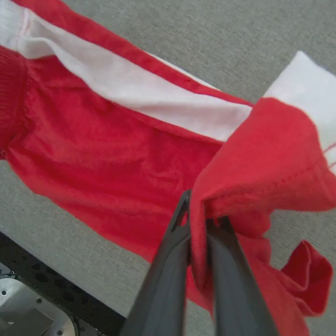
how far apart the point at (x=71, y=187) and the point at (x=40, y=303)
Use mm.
353 mm

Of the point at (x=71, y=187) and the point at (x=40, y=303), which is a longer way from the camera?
The point at (x=40, y=303)

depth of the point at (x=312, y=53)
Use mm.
163 mm

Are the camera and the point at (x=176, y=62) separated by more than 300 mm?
No

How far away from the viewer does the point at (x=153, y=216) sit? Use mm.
161 mm

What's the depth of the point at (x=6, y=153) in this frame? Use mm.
176 mm

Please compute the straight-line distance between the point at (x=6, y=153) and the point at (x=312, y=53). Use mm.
238 mm

